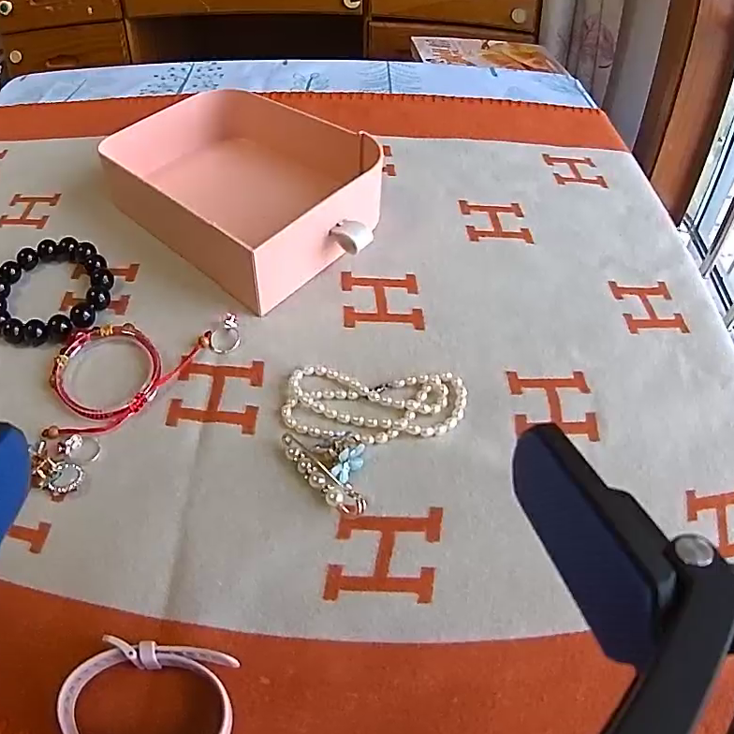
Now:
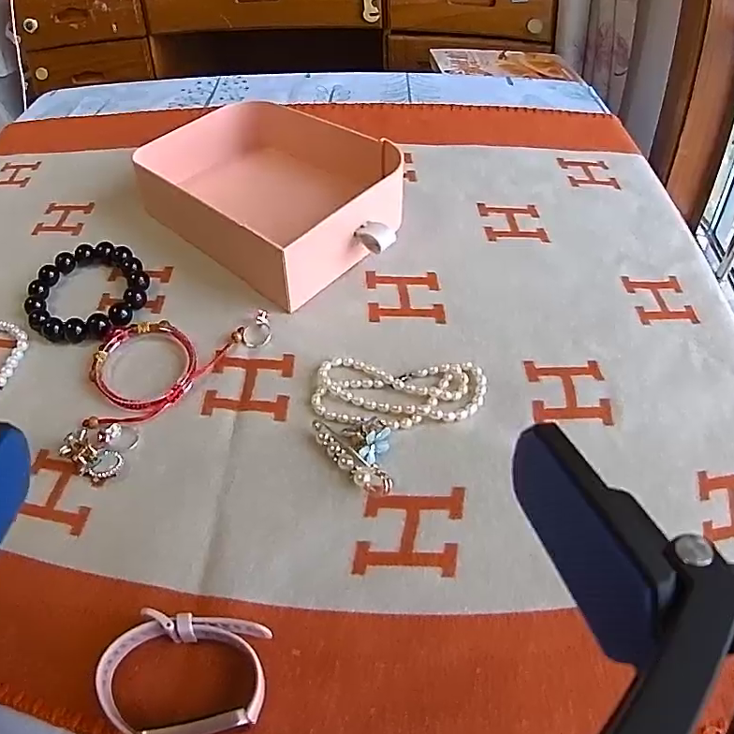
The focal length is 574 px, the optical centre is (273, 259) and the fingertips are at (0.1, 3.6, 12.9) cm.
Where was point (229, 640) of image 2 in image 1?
[194, 669]
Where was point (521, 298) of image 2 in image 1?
[502, 302]
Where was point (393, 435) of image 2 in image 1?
[368, 451]
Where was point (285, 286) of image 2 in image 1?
[254, 287]
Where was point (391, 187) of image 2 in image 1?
[369, 183]
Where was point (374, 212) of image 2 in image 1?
[350, 209]
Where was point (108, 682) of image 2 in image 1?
[70, 710]
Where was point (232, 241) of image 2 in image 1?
[200, 238]
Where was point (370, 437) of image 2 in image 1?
[343, 454]
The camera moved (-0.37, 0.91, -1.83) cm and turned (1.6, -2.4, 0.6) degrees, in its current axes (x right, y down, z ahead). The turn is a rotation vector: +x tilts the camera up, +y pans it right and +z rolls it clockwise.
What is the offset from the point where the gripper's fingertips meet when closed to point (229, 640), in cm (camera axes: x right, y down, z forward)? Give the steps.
Same point in image 1: (194, 669)
Lens distortion: too large to triangulate
Depth ≈ 19.5 cm
Right of the camera ≈ -1.8 cm
Down from the camera ≈ 15.4 cm
Offset = (right, down, depth) − fingertips = (-1.8, 15.4, 19.5) − (0.1, 3.6, 12.9) = (-1.9, 11.8, 6.6) cm
If I closed now, would that point be between the fingertips? no
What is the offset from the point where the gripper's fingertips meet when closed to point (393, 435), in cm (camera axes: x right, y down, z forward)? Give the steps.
Same point in image 1: (368, 451)
Lens distortion: small
Corrected for the turn = (368, 451) rotated by (-1.6, 2.4, -0.6) degrees = (396, 469)
Shift in y = 469 − 435 = 34 px
Pixels from centre = 469 − 259 = 210 px
Depth = (focal length × move down − pixels from centre × move ahead) / shift = (574 × 0.91 − 210 × (-1.83)) / 34 = (522.34 − (-384.3)) / 34 = 906.64 / 34 = 26.7 cm
Right of the camera ≈ 5.9 cm
Down from the camera ≈ 8.6 cm
Offset = (right, down, depth) − fingertips = (5.9, 8.6, 26.7) − (0.1, 3.6, 12.9) = (5.8, 5.0, 13.8) cm
If I closed now, would that point be between the fingertips? no
